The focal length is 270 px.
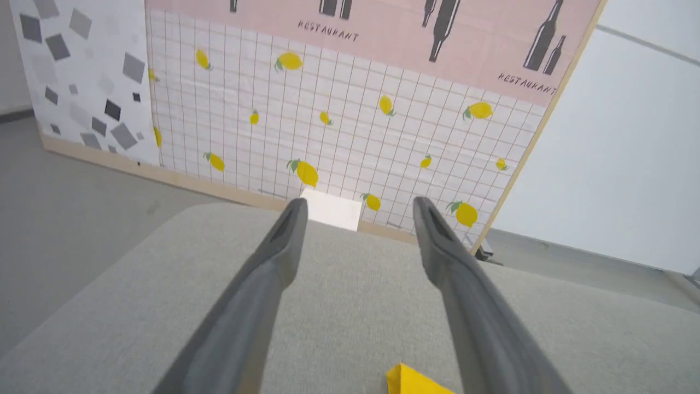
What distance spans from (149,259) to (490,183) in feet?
3.039

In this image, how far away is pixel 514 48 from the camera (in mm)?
721

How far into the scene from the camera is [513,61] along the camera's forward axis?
73.3 cm

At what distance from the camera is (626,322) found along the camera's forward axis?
0.401 meters

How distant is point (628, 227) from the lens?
109.6 centimetres

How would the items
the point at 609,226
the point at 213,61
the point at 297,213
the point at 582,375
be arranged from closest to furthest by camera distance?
the point at 297,213 → the point at 582,375 → the point at 213,61 → the point at 609,226

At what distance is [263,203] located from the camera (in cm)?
103.2

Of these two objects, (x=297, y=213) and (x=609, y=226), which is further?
(x=609, y=226)

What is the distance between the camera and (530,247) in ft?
3.951

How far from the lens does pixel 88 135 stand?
100.4 cm

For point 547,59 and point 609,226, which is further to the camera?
point 609,226

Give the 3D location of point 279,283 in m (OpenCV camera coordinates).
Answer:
(-0.021, 0.029, 0.078)

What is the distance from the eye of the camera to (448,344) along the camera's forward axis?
11.74 inches

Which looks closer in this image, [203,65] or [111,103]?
[203,65]

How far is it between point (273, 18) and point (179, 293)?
0.747 metres

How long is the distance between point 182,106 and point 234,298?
1033mm

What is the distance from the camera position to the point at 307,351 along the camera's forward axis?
262mm

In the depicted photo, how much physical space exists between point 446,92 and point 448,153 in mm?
192

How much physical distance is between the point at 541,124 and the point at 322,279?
2.700 ft

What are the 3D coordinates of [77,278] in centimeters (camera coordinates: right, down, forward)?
(-71.1, 24.2, 66.1)

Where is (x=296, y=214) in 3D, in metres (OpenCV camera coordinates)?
(-0.019, 0.010, 0.096)

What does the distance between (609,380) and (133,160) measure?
1.416 meters

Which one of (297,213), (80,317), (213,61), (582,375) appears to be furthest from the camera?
(213,61)
